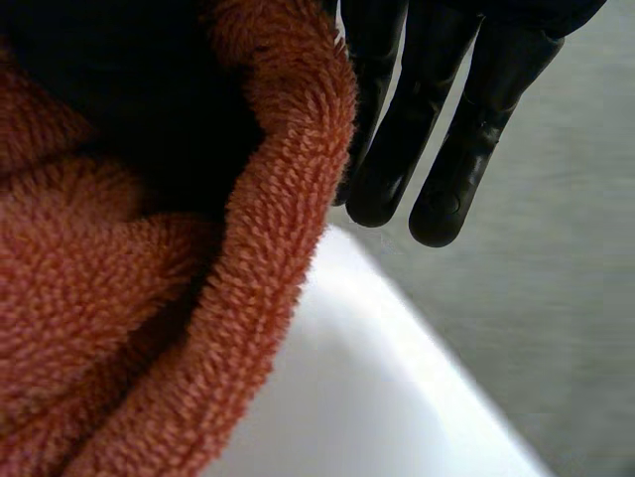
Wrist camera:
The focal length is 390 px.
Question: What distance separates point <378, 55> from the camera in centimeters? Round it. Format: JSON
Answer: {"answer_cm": 13}

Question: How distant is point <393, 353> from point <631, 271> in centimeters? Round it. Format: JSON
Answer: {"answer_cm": 64}

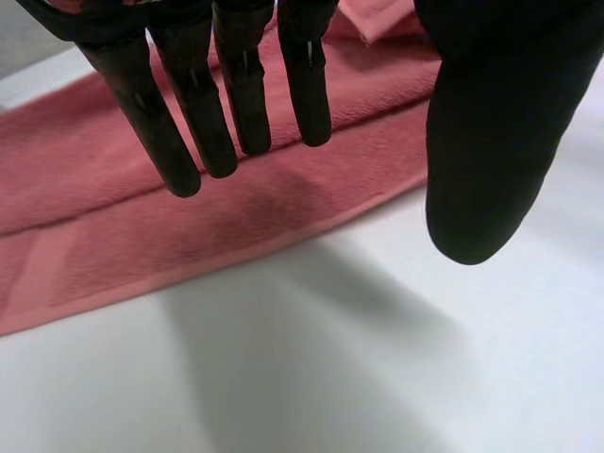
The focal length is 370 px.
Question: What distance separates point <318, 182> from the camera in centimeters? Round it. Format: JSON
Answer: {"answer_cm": 21}

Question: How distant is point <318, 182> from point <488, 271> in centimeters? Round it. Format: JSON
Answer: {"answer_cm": 10}

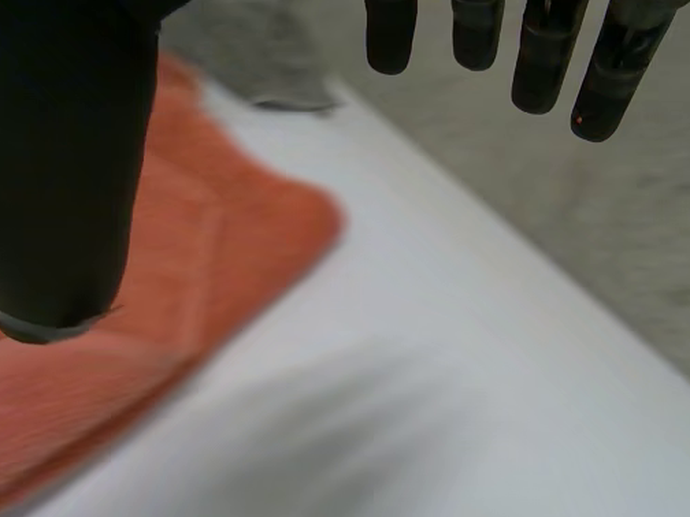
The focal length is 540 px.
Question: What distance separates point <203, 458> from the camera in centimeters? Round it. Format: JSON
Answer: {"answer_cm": 25}

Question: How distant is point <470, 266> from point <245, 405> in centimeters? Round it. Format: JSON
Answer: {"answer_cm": 33}

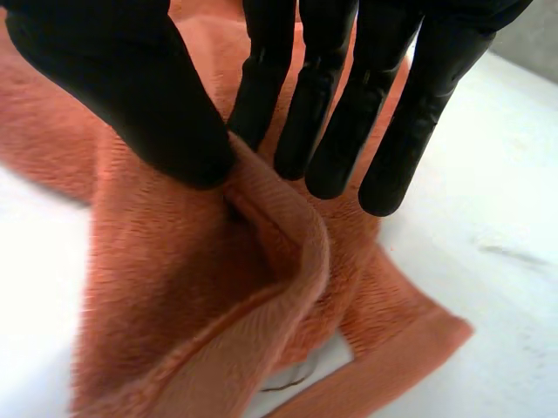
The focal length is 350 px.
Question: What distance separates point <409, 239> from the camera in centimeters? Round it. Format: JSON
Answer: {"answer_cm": 18}

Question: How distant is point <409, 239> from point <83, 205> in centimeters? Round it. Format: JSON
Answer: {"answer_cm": 16}

